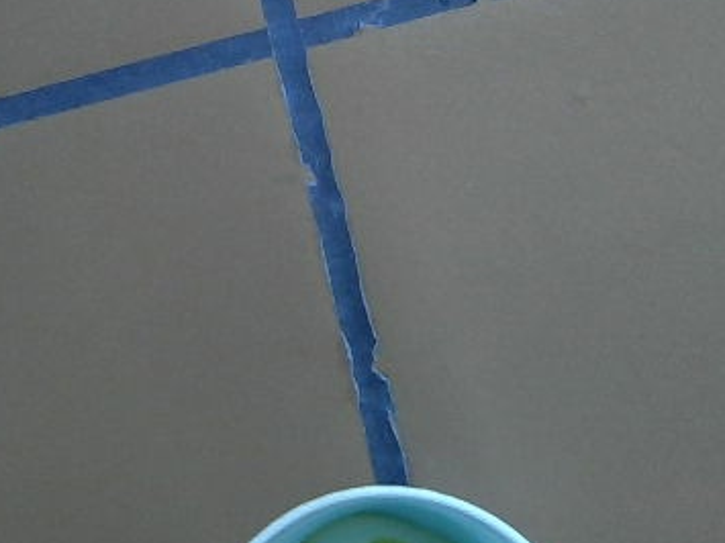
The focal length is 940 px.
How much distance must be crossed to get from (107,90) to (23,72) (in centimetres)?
2.8

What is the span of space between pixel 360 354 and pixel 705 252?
0.100m

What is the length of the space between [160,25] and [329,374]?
0.120m

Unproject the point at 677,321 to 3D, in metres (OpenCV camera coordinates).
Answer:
(0.086, 0.013, 0.271)

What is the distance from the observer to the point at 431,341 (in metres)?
0.272

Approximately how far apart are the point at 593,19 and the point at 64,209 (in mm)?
168

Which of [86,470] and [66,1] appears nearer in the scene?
[86,470]

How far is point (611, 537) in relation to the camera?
10.38 inches

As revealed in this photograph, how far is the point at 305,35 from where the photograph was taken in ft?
0.936

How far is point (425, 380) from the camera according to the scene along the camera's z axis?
270 millimetres

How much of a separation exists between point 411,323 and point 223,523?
77 millimetres

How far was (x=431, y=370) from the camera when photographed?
0.271 meters

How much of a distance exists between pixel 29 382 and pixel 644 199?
18.5cm

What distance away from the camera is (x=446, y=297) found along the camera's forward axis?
273 mm

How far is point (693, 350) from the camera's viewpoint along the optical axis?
0.886ft

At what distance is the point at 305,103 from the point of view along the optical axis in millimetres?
282

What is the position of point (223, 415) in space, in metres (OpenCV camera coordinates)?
(-0.040, 0.041, 0.270)

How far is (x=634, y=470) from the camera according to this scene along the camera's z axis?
10.47 inches

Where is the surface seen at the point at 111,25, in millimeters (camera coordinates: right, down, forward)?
(-79, -77, 287)
